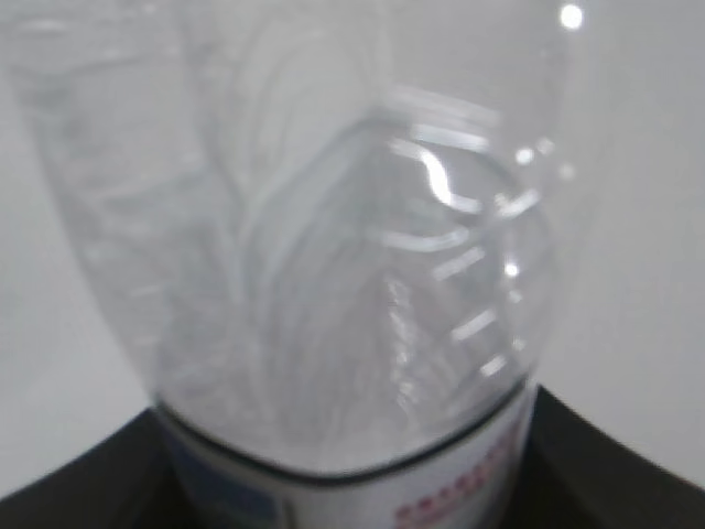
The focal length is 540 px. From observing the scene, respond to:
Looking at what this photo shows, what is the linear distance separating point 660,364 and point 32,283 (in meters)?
0.359

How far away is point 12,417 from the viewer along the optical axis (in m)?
0.317

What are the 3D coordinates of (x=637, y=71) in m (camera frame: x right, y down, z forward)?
(0.170, -0.104, 0.328)

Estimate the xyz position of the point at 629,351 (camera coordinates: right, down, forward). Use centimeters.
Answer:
(14.6, 5.7, 29.0)

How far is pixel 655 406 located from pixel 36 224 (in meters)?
0.366

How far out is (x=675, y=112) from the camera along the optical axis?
313 mm

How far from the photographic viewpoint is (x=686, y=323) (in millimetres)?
282

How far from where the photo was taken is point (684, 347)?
0.281 meters

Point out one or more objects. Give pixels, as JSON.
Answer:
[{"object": "water bottle", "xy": [329, 277]}]

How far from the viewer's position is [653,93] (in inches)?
12.63

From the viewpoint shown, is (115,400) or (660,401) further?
(115,400)

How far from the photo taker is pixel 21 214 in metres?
0.320

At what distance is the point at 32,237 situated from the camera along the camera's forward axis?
0.329 m

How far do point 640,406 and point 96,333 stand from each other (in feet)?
1.151

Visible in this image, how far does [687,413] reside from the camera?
0.276 meters

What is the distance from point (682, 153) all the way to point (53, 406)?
41.0cm
